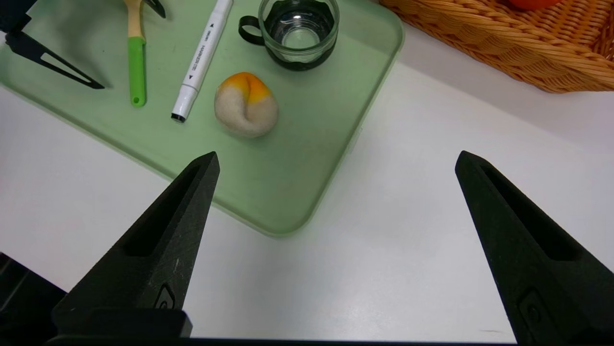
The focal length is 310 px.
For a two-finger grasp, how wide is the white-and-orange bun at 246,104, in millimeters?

It measures about 60 mm.

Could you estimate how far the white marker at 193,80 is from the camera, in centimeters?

31.8 cm.

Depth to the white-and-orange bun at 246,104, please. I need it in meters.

Roughly 0.289 m from the viewpoint.

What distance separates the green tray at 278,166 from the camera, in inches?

12.5 in.

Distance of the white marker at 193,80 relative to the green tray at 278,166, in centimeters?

Looks like 12.4 cm.

